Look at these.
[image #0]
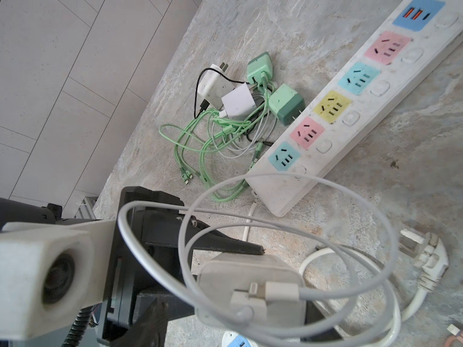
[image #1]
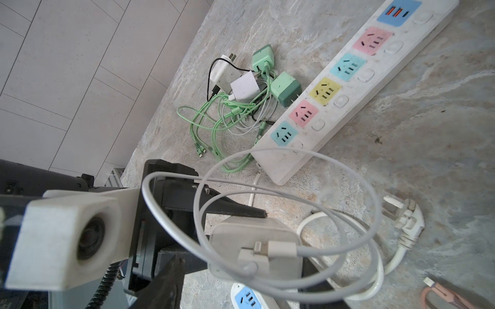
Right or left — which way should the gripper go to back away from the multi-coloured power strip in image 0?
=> left
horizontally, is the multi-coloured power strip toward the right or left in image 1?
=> right
